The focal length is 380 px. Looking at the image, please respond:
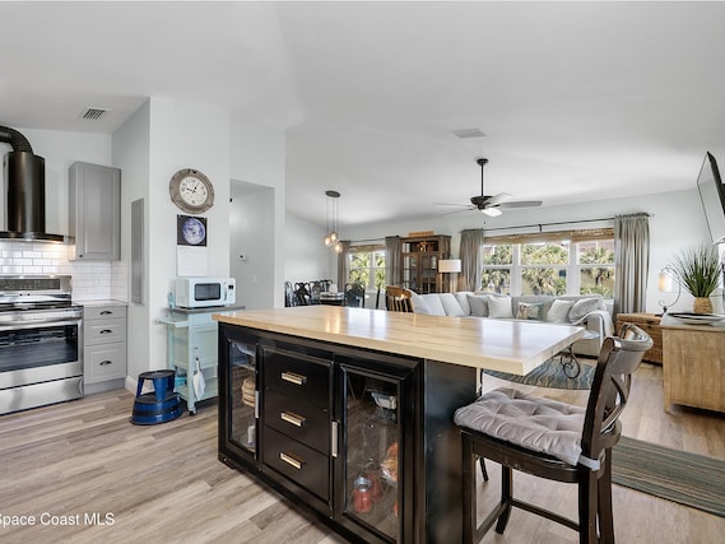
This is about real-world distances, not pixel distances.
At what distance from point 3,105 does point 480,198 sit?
15.8ft

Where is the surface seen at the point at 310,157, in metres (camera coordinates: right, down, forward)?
(-0.77, -1.67, 5.55)

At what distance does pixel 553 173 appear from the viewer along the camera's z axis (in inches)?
204

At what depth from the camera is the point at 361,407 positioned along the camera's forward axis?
5.58 feet

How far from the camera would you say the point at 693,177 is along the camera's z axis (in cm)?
493

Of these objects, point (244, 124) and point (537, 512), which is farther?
point (244, 124)

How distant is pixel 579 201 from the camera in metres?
6.35

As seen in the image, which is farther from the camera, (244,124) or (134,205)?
(244,124)

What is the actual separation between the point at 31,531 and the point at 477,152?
4955 millimetres

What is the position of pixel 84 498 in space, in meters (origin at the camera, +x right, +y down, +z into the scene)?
(-1.46, 1.19, 1.95)

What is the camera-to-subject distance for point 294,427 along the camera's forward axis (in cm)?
187

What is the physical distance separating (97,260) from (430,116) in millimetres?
3577

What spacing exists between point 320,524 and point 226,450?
801 mm

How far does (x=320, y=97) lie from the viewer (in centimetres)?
360

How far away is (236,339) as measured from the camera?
2.20 metres

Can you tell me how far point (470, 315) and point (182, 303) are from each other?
16.2 ft

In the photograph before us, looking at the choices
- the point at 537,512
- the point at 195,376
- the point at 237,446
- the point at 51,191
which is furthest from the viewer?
the point at 51,191

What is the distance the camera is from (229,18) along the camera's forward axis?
7.87ft

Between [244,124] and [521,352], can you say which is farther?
[244,124]

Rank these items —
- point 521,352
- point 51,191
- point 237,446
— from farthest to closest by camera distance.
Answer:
point 51,191 → point 237,446 → point 521,352

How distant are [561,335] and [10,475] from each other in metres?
3.06

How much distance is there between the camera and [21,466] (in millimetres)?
2240

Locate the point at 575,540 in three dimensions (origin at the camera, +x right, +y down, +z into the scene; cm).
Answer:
(96, 121, 176)
